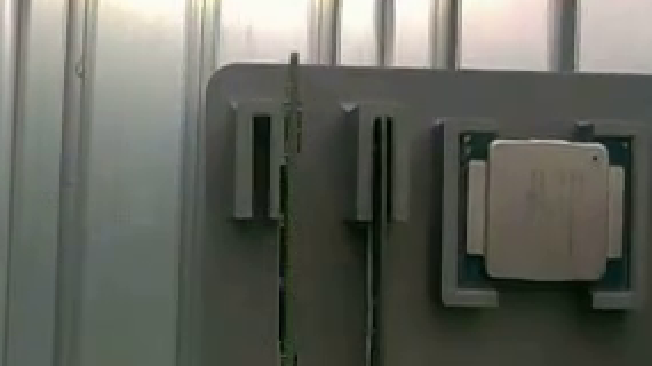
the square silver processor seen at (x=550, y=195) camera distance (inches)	10.9
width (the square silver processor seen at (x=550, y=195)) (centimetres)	3.8
